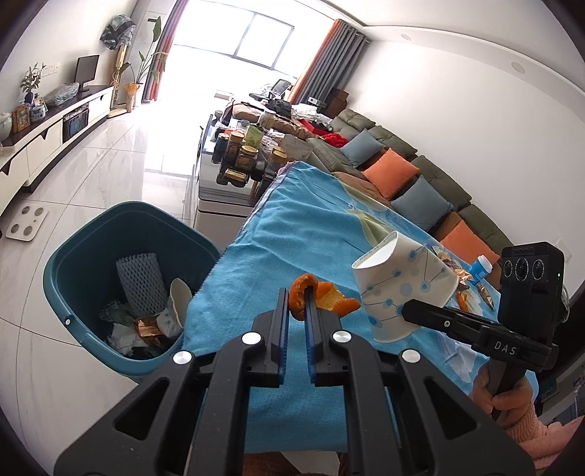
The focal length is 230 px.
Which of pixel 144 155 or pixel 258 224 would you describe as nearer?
pixel 258 224

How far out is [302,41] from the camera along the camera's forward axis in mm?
3342

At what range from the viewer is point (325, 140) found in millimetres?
2287

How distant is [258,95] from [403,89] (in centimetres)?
222.0

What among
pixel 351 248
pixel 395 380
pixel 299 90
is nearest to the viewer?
pixel 395 380

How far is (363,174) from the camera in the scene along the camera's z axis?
1945 mm

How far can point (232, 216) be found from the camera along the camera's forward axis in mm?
779

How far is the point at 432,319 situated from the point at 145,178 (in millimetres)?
1653

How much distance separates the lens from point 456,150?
60.86 inches

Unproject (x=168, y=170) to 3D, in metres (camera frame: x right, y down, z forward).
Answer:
(-0.963, -0.485, 1.437)

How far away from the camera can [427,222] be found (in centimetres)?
142.5

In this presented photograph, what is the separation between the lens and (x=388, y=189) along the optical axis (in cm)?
174.2

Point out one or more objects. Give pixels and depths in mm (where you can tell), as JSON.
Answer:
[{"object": "teal trash bin", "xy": [91, 256]}, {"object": "small blue-capped bottle", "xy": [479, 266], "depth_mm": 445}, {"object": "blue cloth-covered table", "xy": [293, 234], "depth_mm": 267}, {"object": "curled orange peel", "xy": [322, 297], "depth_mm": 126}, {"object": "TV cabinet", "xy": [55, 121]}]

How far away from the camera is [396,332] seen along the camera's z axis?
0.168 metres

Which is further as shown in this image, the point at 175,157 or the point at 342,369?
the point at 175,157

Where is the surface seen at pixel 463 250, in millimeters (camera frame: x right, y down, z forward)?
(1088, 100, 1164)

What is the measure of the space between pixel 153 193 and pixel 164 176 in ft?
0.733

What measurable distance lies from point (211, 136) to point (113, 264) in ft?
3.923
